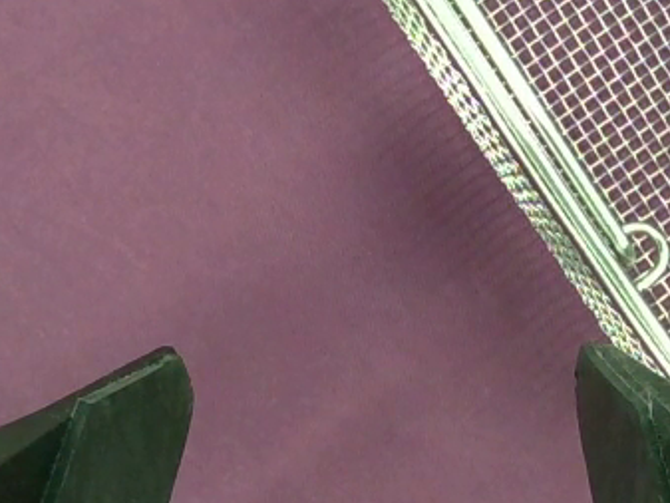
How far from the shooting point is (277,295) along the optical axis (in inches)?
10.06

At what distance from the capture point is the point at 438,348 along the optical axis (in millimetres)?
255

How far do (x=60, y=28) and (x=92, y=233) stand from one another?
2.55 inches

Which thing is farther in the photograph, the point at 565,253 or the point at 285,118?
the point at 285,118

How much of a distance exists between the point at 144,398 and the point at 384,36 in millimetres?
162

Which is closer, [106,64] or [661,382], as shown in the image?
[661,382]

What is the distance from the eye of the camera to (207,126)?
0.836 feet

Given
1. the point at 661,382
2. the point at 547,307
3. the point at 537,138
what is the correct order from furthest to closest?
the point at 547,307, the point at 537,138, the point at 661,382

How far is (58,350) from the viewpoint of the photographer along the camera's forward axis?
25.7cm

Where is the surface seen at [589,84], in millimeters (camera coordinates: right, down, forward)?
(84, -55, 250)

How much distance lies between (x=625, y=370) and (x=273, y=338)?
5.93 inches

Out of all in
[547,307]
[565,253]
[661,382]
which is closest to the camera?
[661,382]

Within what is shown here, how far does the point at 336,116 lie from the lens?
25.4cm

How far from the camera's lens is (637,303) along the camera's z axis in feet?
0.616

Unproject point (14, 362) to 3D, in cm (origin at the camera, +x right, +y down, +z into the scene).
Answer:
(-10.1, 3.5, 25.7)

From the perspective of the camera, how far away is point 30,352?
0.257 metres

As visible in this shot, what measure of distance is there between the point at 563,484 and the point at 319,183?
0.129m

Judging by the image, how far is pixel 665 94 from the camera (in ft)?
0.820

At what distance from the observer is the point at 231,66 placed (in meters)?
0.254

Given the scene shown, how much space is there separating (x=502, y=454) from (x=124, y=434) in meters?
0.167

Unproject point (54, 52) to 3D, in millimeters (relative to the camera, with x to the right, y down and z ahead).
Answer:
(-87, -62, 255)

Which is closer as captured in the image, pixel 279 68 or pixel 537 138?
pixel 537 138

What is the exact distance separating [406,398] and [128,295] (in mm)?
96
